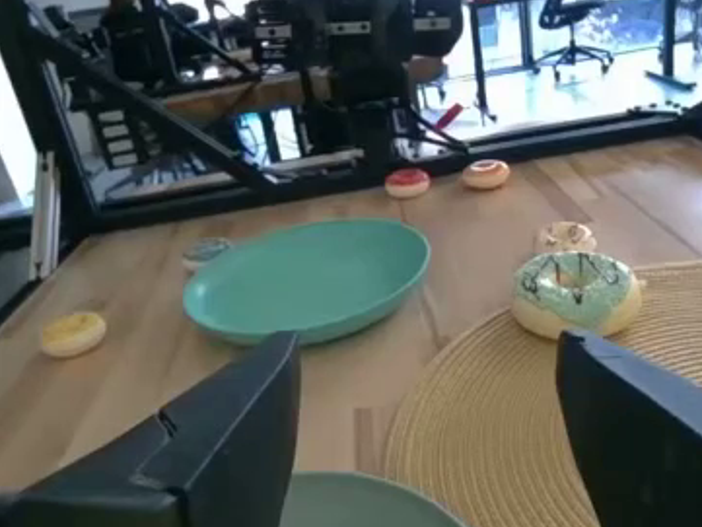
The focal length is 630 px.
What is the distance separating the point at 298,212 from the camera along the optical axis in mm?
707

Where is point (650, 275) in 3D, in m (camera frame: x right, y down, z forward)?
(0.214, 0.008, 0.441)

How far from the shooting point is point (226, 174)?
0.739 meters

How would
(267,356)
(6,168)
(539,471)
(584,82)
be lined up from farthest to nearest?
(584,82)
(6,168)
(539,471)
(267,356)

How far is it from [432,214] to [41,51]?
0.442 m

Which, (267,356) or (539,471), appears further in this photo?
(539,471)

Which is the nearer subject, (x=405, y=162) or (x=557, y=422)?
(x=557, y=422)

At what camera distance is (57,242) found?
0.700 m

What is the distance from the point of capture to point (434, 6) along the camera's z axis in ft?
1.757

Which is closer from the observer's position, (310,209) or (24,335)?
(24,335)

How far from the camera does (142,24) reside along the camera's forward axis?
1819mm

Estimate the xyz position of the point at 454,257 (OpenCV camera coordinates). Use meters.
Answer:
(0.087, -0.005, 0.532)

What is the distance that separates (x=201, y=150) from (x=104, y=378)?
0.341 metres

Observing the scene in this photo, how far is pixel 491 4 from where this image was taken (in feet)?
12.268

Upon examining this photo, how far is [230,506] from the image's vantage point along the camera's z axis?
0.233ft

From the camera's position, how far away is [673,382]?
0.082 metres

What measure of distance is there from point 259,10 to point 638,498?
0.544m

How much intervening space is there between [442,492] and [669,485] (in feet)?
0.784

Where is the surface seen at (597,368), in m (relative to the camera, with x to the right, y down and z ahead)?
(0.036, 0.015, 0.090)

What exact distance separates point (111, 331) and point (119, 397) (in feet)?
0.351

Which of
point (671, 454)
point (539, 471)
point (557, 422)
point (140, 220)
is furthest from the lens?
point (140, 220)

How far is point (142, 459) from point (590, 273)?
0.382m

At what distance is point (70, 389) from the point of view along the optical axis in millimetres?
452
